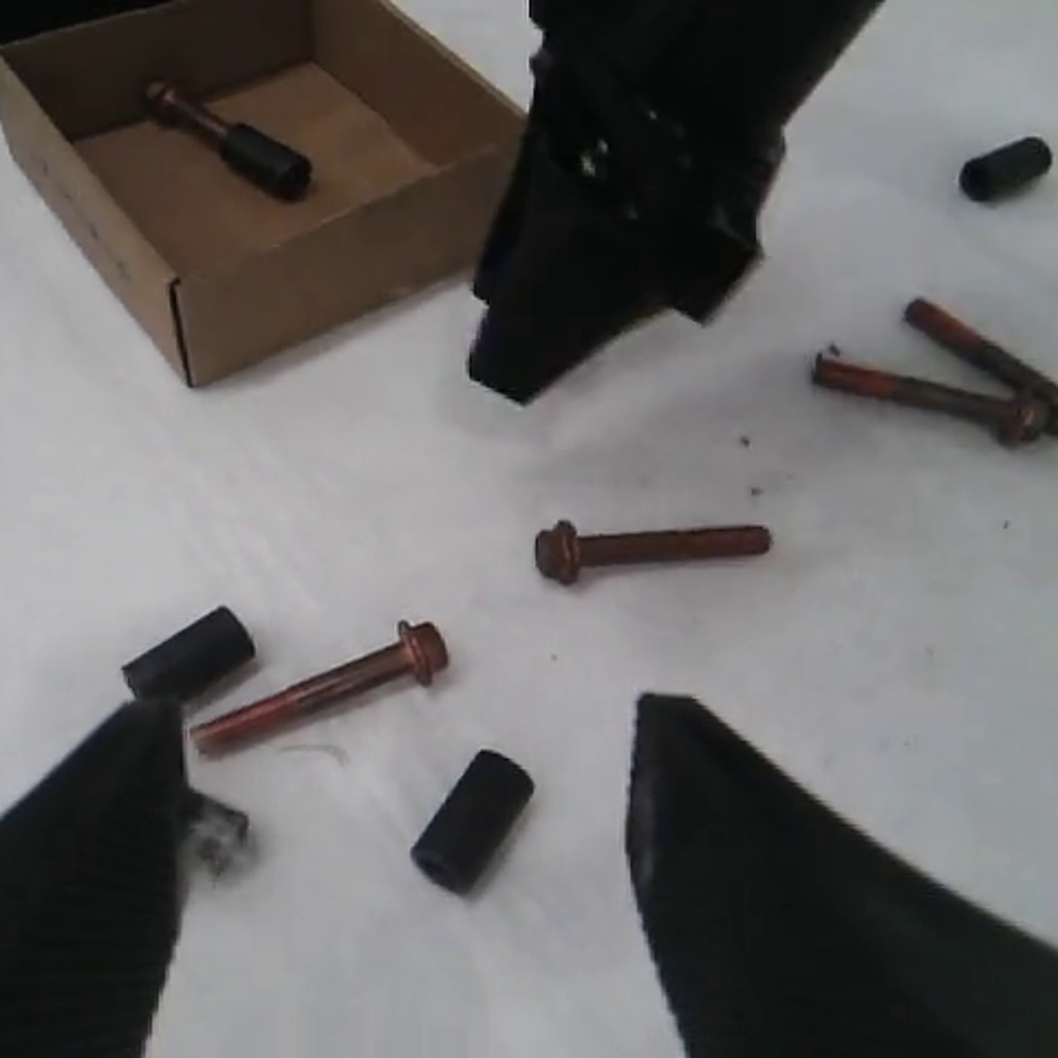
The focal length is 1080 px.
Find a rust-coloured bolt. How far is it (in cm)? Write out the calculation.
Position in the image: (419, 655)
Opposite edges: (225, 750), (441, 639)
Apparent size = √((441 - 225)² + (750 - 639)²) = 243 px
True size ≈ 6.5 cm
Depth = focal length · true size / apparent size = 1080 · 6.5 / 243 = 28.9 cm
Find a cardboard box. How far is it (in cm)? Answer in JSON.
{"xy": [232, 274], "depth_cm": 34.1}
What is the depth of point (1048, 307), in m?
0.41
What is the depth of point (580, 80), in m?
0.25
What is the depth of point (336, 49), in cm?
46.6
